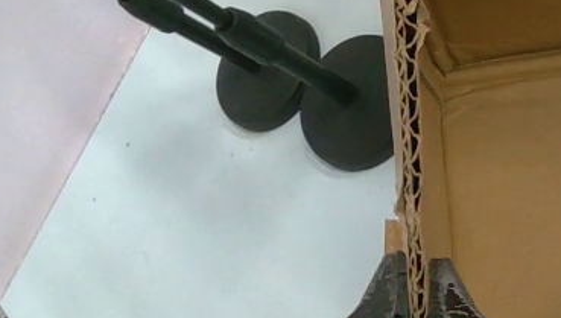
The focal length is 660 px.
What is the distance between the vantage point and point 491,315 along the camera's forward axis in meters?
0.30

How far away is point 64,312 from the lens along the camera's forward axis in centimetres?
71.3

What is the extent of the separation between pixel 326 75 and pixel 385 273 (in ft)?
1.21

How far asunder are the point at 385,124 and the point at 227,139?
18.2cm

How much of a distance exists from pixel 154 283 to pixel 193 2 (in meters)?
0.32

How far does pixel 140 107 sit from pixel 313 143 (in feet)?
0.82

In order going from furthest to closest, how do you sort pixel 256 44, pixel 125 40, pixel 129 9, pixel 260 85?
1. pixel 125 40
2. pixel 260 85
3. pixel 129 9
4. pixel 256 44

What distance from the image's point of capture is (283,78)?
571 millimetres

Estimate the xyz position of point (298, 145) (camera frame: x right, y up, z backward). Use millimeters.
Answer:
(18, 11, -560)

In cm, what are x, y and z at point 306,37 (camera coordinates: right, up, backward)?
(2.5, 10.4, -57.4)

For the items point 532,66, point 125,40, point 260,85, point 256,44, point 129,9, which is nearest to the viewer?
point 532,66

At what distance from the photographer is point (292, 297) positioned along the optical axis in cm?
52.2

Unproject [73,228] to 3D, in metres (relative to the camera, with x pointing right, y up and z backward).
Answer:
(-0.207, -0.074, -0.740)

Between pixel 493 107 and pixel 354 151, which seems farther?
pixel 354 151

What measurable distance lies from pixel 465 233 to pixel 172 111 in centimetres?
42.7

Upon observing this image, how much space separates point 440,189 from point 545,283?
6.8 cm

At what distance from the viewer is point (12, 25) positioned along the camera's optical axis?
0.70m

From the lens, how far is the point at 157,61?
721mm

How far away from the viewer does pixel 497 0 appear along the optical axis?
24.9 cm

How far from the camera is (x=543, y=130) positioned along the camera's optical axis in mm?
301

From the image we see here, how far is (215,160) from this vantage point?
624 mm

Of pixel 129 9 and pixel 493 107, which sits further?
pixel 129 9
